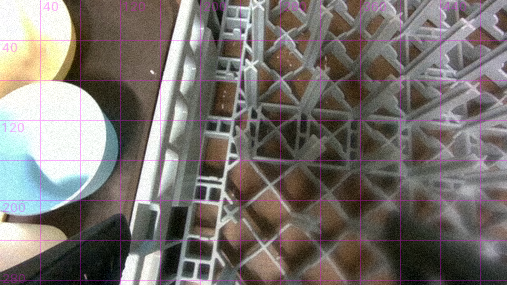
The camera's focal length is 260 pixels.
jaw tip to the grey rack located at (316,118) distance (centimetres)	19.2
